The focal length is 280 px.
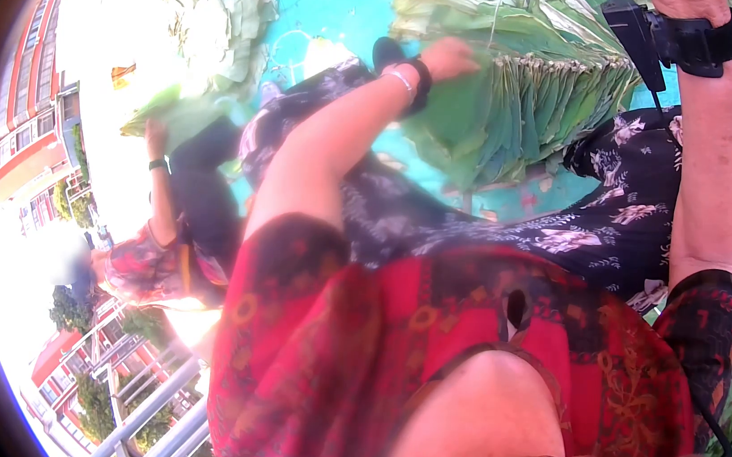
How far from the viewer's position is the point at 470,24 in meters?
0.453

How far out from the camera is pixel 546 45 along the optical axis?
0.382 m

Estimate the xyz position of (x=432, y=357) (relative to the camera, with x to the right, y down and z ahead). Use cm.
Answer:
(4.2, 8.6, 16.4)

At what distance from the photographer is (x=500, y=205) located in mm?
695

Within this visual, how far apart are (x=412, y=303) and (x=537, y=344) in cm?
10.3

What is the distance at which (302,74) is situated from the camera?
0.828 meters

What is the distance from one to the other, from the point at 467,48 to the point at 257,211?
0.421 metres

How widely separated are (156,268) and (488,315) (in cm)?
87.3

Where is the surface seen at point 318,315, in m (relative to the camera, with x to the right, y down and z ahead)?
(-0.029, 0.051, 0.155)

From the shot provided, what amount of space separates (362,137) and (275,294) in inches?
8.21

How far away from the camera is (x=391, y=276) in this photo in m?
0.238

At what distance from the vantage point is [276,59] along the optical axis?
85.2 cm

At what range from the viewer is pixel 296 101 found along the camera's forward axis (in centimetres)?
35.6

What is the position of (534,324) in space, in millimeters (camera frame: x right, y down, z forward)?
(126, 76, 172)

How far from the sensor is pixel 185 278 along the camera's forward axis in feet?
2.527

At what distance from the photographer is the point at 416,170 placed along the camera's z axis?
0.763 metres
